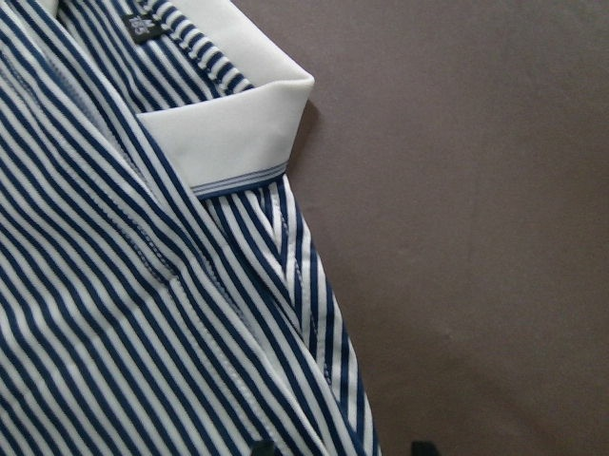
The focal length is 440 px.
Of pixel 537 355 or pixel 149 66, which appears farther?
pixel 149 66

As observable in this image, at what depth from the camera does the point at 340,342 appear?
0.17 metres

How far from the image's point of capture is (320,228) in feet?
0.58

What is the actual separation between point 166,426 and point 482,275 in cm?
13.1

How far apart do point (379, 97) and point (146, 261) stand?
11.7cm

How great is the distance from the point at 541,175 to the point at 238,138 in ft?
0.40

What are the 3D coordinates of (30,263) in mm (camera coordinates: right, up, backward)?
(-113, -15, -180)

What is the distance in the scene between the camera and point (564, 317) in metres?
0.16

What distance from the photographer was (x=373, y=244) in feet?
0.57

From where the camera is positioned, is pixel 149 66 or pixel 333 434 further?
pixel 149 66

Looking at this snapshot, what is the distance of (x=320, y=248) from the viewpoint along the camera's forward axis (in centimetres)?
17.6

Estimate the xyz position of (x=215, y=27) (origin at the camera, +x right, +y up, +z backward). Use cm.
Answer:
(-3.9, 8.6, -19.0)

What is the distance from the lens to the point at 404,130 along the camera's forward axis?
0.597ft

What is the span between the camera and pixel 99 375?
16.8cm

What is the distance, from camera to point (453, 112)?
18.2 cm

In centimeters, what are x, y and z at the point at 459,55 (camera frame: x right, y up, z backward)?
(6.5, 7.2, -18.6)

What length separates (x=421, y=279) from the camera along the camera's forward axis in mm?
170

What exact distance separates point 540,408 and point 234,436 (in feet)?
0.36

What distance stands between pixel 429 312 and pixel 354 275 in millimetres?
32

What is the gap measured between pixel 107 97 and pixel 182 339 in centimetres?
10.7
